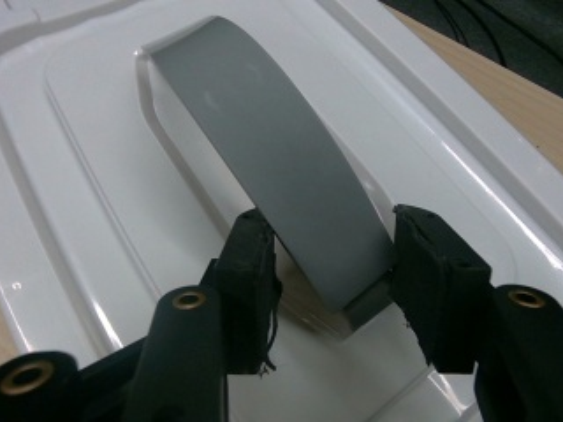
Input: Work out which of the surface at [310, 394] and the surface at [482, 204] is closer to the camera.
Output: That would be the surface at [310, 394].
Input: Does the surface at [488, 176] fall at a range of less than 50 cm from the camera? (yes/no)
Output: Yes.
Input: Depth to the glossy white lid seen at [62, 176], please.
Output: Estimated at 27.9 cm.
